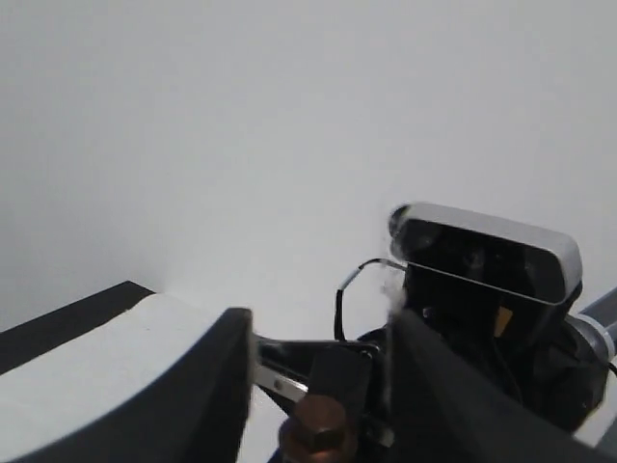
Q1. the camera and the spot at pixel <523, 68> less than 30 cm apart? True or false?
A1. false

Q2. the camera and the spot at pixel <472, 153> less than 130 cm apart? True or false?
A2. true

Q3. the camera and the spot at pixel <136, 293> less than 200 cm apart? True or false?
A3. true

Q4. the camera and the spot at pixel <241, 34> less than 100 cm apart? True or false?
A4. true

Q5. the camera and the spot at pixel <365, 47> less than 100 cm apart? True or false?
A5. true

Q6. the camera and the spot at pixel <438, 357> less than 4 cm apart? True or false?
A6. false

